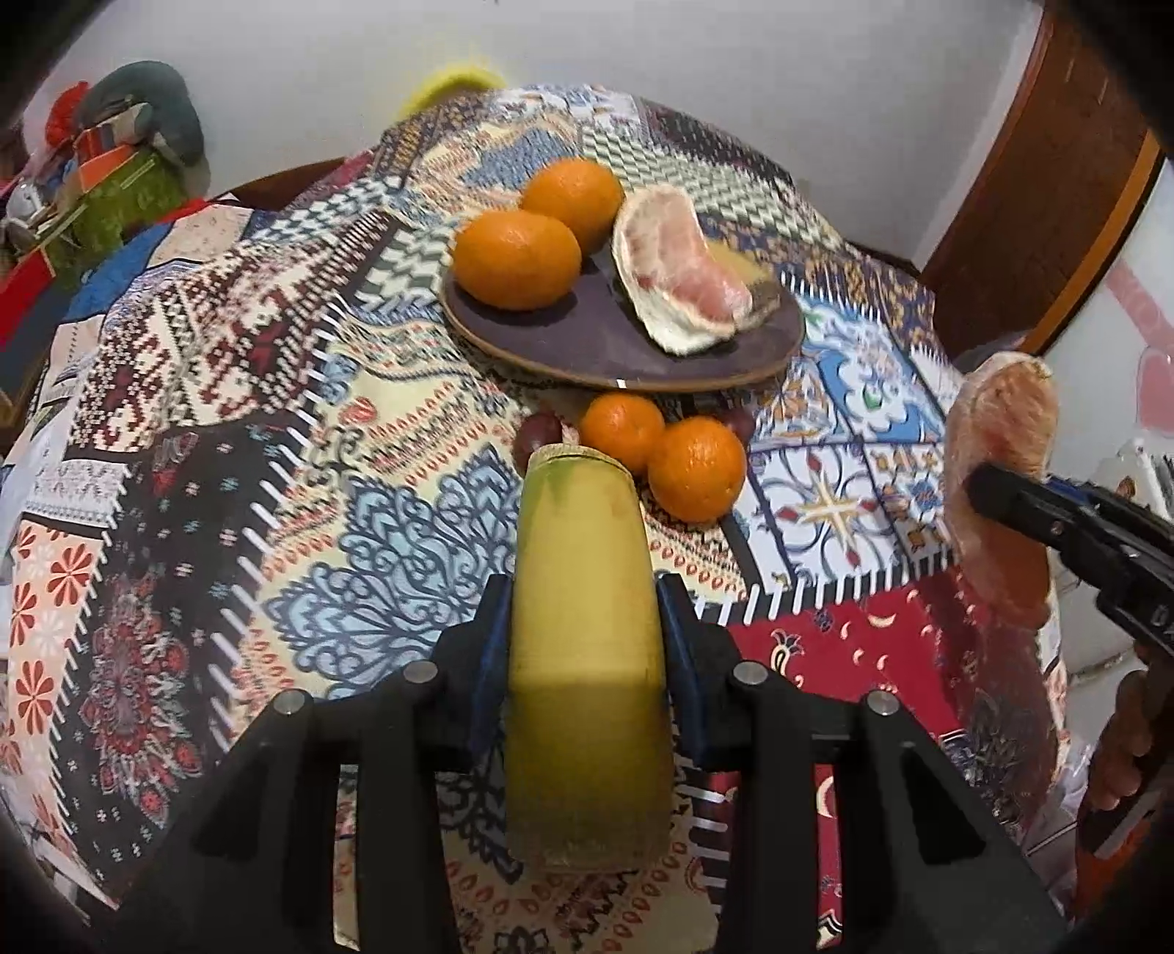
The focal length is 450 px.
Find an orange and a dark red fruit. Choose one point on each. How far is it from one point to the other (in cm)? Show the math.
Orange: at (515, 260), depth: about 18.5 cm
Dark red fruit: at (540, 428), depth: about 17.0 cm
Offset across the image: about 8.0 cm
Depth offset = 18.5 - 17.0 = 1.5 cm
Distance = sqrt(offset across the image^2 + depth offset^2) = sqrt(8.0^2 + 1.5^2) = 8.1 cm
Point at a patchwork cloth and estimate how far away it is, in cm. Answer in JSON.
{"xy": [283, 488], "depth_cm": 13.7}
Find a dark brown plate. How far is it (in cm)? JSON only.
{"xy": [588, 339], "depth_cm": 20.8}
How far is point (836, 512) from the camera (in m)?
0.17
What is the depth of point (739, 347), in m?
0.21
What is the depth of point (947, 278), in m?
1.45
